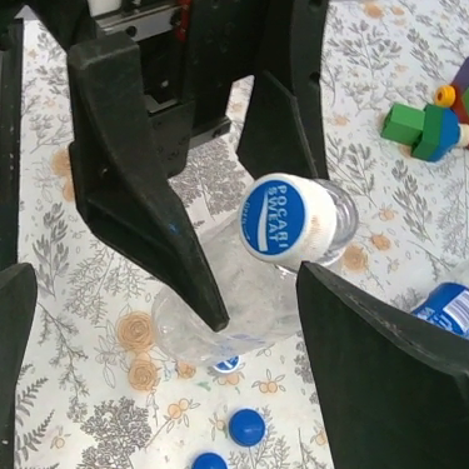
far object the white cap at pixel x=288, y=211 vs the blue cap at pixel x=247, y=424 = the blue cap
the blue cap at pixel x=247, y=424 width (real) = 3.0 centimetres
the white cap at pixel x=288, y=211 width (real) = 3.2 centimetres
